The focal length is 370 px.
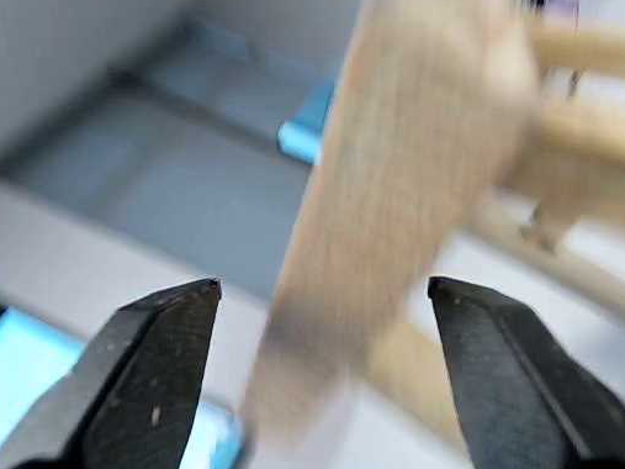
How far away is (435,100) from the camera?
7.1cm

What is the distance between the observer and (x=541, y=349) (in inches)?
2.32

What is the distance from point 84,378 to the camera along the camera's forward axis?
0.194ft

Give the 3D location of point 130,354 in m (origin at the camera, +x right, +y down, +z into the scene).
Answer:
(-0.030, 0.020, 0.063)

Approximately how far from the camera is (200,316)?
0.09 meters

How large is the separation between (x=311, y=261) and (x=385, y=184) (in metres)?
0.03

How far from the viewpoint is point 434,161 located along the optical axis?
2.98 inches

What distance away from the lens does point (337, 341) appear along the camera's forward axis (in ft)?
0.34

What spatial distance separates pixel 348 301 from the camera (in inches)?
3.79

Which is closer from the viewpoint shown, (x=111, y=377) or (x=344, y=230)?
(x=111, y=377)

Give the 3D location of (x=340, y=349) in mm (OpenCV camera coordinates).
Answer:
(8, 33, 104)

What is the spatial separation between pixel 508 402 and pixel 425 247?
0.121ft

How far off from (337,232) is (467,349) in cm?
3.9

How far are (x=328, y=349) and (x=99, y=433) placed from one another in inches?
2.45

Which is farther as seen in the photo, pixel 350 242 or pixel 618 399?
pixel 350 242

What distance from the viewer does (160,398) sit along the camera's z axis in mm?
70

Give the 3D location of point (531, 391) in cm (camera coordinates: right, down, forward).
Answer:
(3.4, 2.4, 5.4)

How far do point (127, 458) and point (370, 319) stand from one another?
0.196ft

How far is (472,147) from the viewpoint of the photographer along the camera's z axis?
72 mm

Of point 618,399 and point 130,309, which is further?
point 130,309
